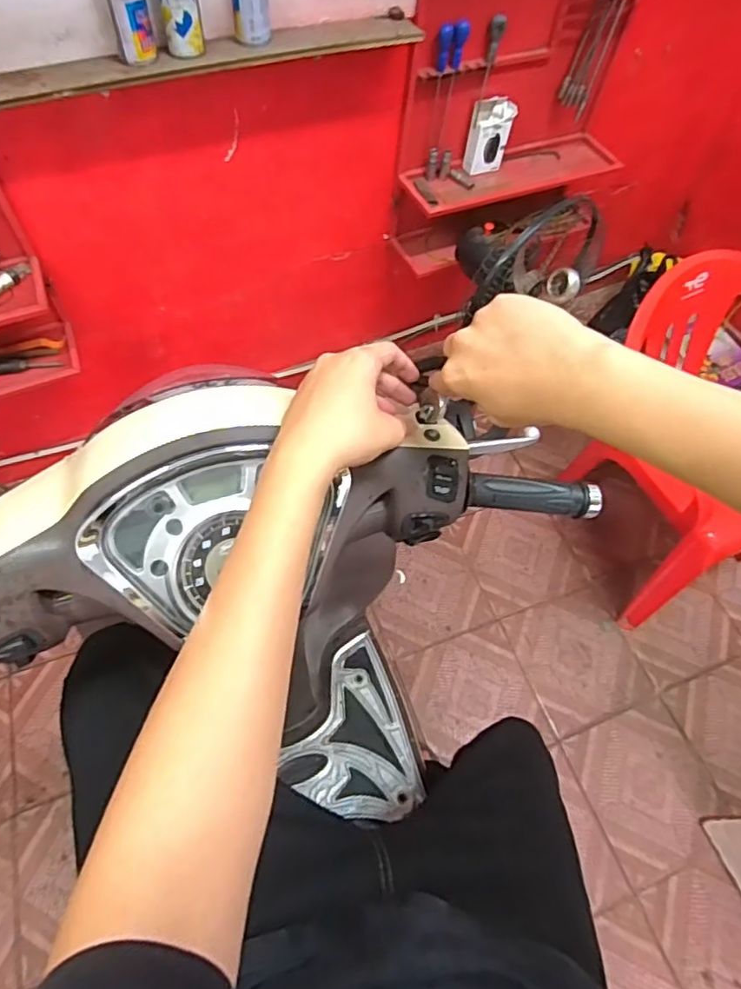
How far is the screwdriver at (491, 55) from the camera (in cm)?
130.7
